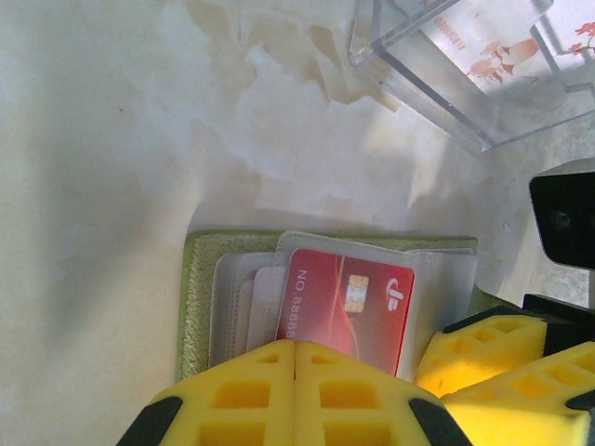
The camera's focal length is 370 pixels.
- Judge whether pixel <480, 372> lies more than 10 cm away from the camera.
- Yep.
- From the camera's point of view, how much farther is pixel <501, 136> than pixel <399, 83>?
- 6.6 cm.
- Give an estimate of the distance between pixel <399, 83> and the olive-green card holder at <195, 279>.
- 9.9 cm.
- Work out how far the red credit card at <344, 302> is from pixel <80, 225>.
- 7.2 cm.
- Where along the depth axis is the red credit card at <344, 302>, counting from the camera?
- 10.9 cm.
